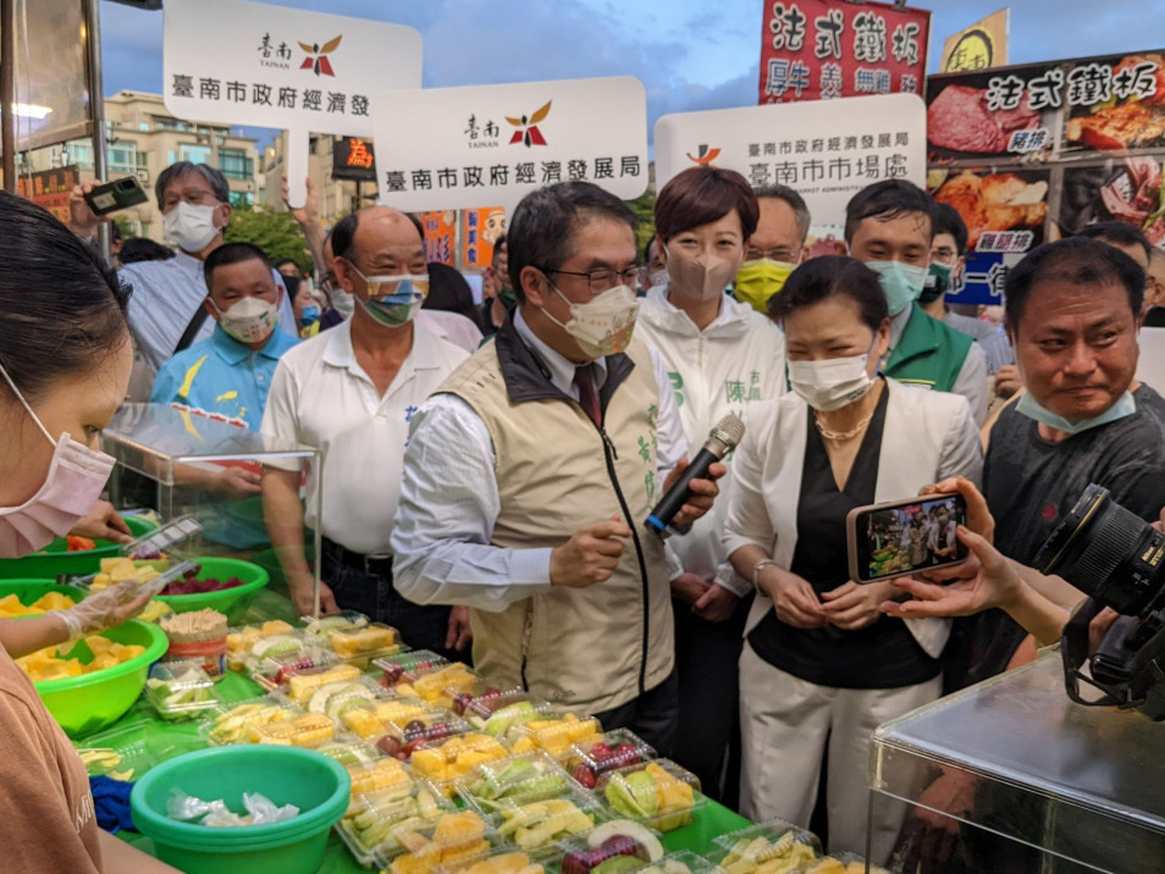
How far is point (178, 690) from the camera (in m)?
2.377
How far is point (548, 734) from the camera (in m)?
2.084
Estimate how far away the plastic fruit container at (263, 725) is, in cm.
214.1
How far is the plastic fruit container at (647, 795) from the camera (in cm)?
187.4
